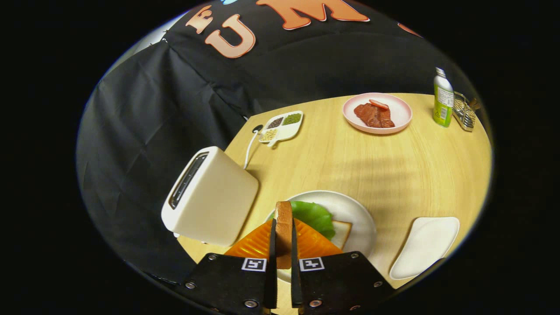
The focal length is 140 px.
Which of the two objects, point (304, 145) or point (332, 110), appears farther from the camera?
point (332, 110)

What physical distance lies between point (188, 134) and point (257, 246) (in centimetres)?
97.6

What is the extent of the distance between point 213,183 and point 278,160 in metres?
0.202

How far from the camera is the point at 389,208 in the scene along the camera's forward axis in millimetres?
185

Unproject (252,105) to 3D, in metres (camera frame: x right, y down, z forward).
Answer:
(-0.226, -0.466, 0.925)

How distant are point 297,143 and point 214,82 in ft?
2.766

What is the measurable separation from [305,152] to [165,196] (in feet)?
2.826

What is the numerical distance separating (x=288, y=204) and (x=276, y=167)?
0.769 feet

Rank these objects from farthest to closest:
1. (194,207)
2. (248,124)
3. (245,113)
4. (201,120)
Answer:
(245,113) > (201,120) > (248,124) > (194,207)

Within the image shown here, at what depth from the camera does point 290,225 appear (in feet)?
0.405

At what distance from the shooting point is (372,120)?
0.941ft

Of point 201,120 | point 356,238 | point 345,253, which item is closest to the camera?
point 345,253

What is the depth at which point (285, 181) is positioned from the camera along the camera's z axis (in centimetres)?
33.8

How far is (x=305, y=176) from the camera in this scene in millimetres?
322

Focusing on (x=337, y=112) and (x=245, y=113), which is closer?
(x=337, y=112)

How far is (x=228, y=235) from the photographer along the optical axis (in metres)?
0.256

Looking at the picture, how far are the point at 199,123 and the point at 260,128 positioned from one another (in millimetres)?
560

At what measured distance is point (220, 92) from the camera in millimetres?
811

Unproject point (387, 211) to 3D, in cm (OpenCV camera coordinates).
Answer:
(17.4, 9.4, 18.3)

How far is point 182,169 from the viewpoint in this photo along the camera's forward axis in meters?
0.753

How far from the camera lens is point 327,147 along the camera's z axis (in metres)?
0.349

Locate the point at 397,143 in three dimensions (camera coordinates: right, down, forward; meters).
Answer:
(0.258, -0.051, 0.249)

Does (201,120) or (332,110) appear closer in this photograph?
(332,110)
